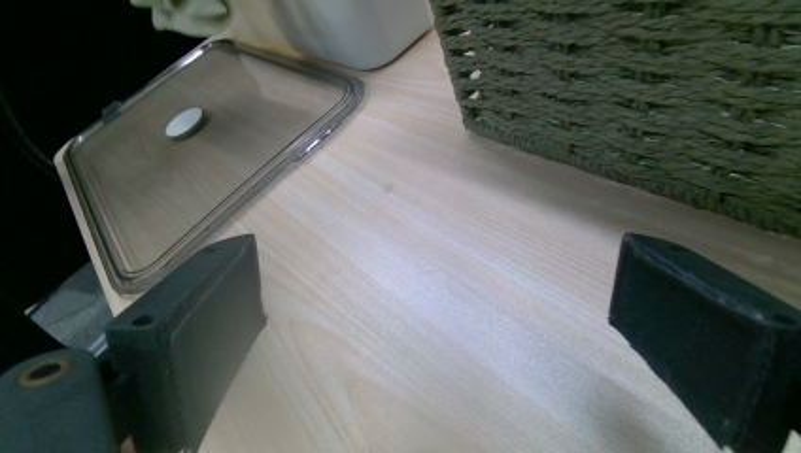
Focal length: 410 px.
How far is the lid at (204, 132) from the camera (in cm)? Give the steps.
Real size: about 20.2 cm
Edge pixels: (92, 230), (288, 61)
Size in the image = sqrt((288 - 92)^2 + (230 - 61)^2) = 259 px
Depth = focal length * real size / size in the image = 410 * 20.2 / 259 = 32.0 cm
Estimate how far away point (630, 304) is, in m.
0.085
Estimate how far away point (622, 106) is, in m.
0.141
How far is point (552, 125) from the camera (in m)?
0.171
